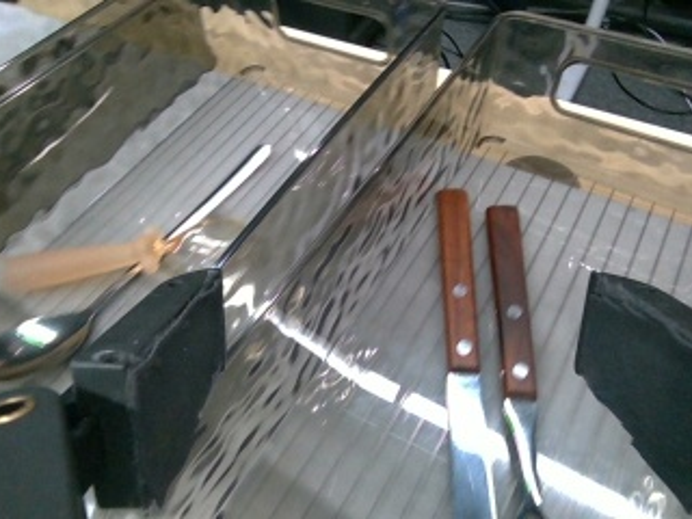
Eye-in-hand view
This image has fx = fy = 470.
### Tell me how far it is between the pale wooden handle at (74, 262) and point (463, 411). In millimetres, please.
203 millimeters.

### What's the distance from my viewpoint to point (351, 98) in millimetres?
300 millimeters.

### Find the distance between the spoon at (35, 342) and the camera. In millimetres, please.
212 millimeters.

### How far is the spoon at (35, 342) to point (33, 167) in millimetres?
103 millimeters.

### In this picture, how far from the camera is point (63, 295) in millimetres?
244 millimeters.

### The pale wooden handle at (74, 262) and point (165, 305): which of them is farther from the lens?
The pale wooden handle at (74, 262).

